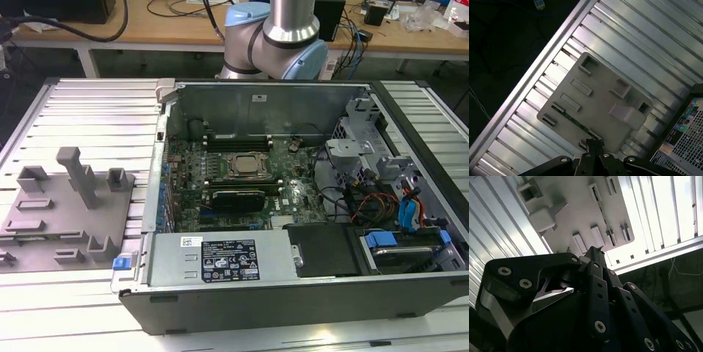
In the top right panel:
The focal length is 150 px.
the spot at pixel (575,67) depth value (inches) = 14.2
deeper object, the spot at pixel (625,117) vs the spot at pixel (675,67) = spot at pixel (675,67)
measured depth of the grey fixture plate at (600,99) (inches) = 14.2
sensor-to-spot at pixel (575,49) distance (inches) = 14.6
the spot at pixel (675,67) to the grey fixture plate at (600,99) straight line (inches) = 8.5
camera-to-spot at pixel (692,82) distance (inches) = 14.8
